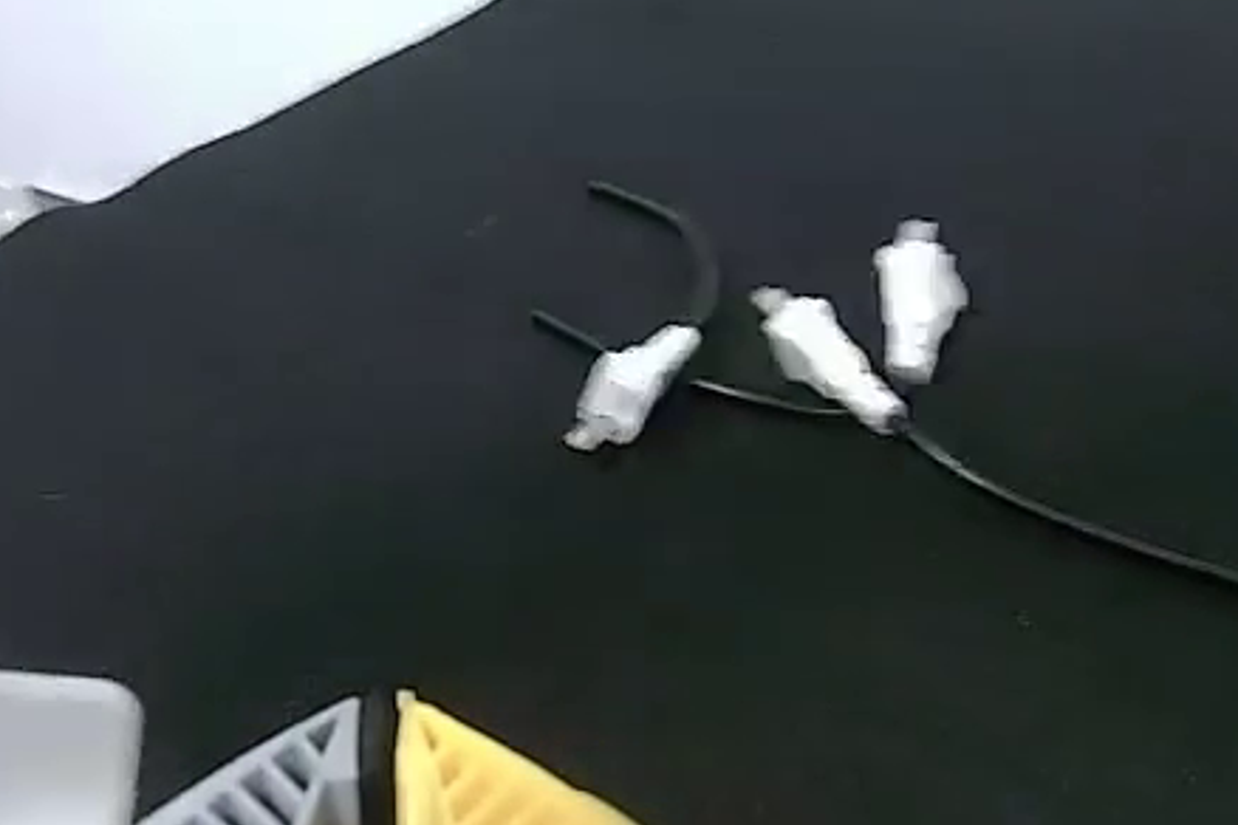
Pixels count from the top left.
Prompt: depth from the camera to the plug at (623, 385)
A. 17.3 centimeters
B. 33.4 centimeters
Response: B

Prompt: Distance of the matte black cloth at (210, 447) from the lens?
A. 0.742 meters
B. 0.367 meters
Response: B

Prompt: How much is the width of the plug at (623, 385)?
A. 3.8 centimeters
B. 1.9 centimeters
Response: B

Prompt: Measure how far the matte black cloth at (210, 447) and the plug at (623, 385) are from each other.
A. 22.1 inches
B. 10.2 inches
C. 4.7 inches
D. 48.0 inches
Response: C

